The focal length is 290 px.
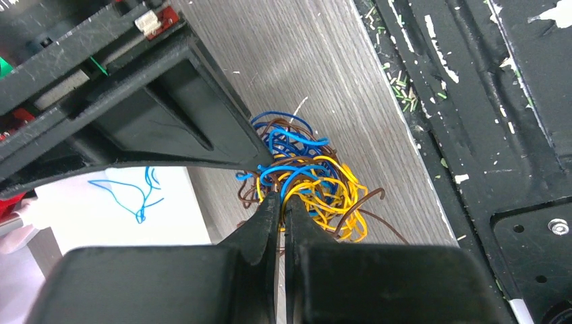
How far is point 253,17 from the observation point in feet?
0.815

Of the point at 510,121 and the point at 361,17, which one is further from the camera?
the point at 361,17

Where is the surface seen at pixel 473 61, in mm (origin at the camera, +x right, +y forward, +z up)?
(125, 192, 68)

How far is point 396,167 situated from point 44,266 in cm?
66.6

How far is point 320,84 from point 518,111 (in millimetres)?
137

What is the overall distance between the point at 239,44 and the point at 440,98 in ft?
0.566

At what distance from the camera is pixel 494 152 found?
0.201 metres

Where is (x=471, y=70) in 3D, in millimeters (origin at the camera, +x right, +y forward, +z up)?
(125, 194, 63)

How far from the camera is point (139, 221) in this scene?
15.02 inches

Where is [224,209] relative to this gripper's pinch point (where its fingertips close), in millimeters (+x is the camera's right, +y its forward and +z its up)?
(-64, 169, -32)

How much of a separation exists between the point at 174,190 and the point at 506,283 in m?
0.294

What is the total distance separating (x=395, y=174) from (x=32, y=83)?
22.7 cm

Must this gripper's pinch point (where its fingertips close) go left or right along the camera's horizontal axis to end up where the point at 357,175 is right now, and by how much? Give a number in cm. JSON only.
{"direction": "right", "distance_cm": 6.3}

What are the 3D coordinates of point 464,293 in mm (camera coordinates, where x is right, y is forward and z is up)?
(19, 31, -14)

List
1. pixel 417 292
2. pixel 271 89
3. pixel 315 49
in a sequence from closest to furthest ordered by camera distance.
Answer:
pixel 417 292, pixel 315 49, pixel 271 89

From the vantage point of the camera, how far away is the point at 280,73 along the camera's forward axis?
25.1cm

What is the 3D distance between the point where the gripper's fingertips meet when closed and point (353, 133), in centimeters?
11.5

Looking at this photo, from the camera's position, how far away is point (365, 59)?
221 mm

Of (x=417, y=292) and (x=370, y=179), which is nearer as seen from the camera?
(x=417, y=292)

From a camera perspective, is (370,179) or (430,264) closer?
(430,264)

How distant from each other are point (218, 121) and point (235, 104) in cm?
1.1

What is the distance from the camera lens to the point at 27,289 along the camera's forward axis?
1.793 ft

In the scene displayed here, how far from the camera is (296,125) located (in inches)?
10.03

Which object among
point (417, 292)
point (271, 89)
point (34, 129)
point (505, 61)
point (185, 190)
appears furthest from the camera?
point (185, 190)

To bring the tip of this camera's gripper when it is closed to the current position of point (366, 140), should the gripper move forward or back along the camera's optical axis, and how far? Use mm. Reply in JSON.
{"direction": "forward", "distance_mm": 87}

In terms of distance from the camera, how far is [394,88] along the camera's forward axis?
0.715 feet

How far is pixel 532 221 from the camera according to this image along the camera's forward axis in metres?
0.199
